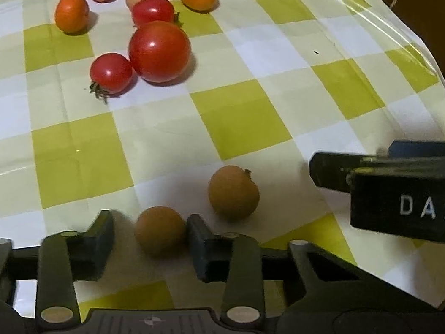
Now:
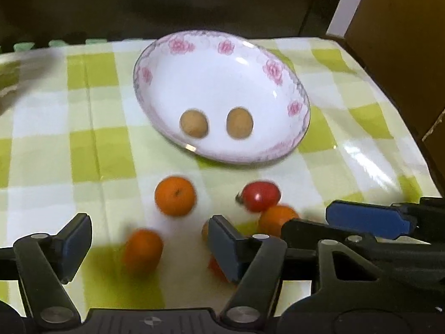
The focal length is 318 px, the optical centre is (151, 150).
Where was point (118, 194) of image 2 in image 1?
out of view
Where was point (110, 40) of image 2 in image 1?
out of view
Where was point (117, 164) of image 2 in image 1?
out of view
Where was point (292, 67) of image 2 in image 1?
out of view
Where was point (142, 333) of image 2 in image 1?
on the gripper
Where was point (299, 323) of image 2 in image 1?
on the gripper
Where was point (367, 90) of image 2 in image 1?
out of view
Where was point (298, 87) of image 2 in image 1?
out of view
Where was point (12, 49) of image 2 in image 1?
out of view
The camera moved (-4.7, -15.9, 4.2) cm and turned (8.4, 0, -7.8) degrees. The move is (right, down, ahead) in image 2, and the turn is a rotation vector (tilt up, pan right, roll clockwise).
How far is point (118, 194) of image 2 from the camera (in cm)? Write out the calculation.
Same point in image 1: out of view, so can't triangulate
Estimated depth ≈ 26.1 cm
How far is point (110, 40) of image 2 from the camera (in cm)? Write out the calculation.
Same point in image 1: out of view, so can't triangulate
Estimated depth ≈ 38.8 cm
